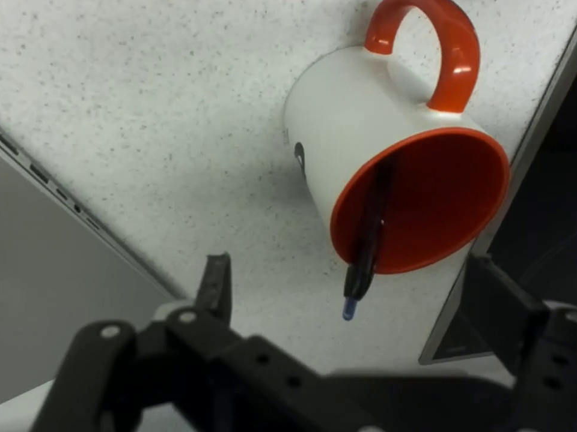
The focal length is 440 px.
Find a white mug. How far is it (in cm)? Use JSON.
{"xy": [348, 120], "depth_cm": 19.8}
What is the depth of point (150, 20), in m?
0.22
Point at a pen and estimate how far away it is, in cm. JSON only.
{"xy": [368, 246], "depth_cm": 21.5}
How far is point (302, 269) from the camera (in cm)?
36.2
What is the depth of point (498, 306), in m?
0.14
